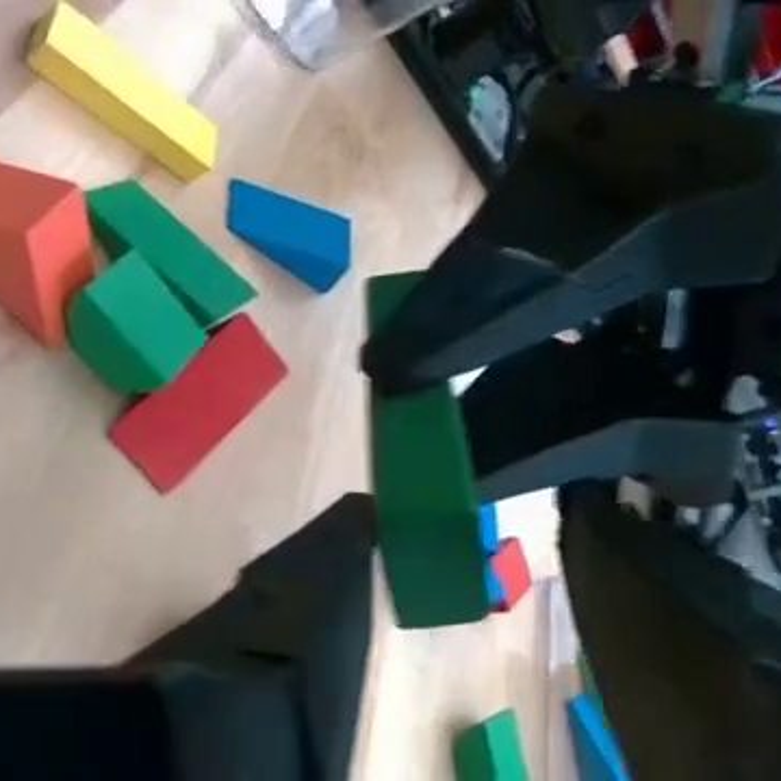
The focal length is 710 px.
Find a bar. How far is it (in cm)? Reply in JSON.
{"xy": [424, 510], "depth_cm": 10.3}
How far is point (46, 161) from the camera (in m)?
0.236
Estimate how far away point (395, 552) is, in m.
0.103
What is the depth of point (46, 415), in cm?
20.9
